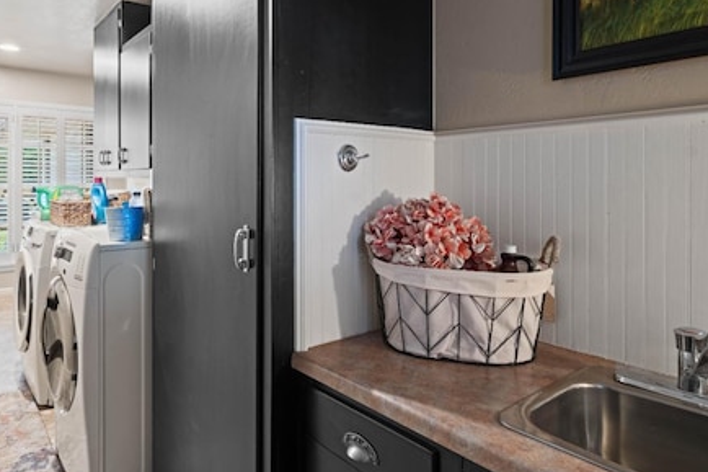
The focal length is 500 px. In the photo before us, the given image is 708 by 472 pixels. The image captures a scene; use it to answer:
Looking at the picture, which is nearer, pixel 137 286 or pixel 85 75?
pixel 137 286

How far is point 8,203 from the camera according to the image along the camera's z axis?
497 cm

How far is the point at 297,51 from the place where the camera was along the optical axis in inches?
45.7

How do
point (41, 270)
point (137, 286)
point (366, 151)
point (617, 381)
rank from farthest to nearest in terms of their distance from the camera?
point (41, 270) > point (137, 286) > point (366, 151) > point (617, 381)

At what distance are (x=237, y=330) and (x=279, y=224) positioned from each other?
1.02 feet

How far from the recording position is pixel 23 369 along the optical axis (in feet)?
10.0

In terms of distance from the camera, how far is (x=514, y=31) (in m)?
1.38

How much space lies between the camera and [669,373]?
1.17 metres

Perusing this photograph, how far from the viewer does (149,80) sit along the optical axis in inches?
91.6

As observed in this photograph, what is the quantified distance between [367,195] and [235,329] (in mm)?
494

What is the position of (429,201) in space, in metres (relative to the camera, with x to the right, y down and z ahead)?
(0.18, -0.09, 1.26)

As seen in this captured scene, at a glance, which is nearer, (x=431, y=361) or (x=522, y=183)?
(x=431, y=361)

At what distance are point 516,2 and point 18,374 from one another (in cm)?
344

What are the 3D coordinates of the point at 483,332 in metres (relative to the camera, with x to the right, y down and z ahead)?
(0.28, 0.21, 1.15)

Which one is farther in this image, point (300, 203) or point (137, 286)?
point (137, 286)

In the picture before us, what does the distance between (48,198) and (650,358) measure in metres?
3.40

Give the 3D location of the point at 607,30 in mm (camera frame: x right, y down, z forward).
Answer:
(581, -480, 1219)

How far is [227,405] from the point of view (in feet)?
4.32

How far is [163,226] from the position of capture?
1.65 metres

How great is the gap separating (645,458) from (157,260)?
4.70ft

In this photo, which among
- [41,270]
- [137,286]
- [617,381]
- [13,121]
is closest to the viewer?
[617,381]

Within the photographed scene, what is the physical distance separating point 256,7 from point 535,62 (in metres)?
0.73

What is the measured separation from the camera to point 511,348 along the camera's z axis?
1.17m
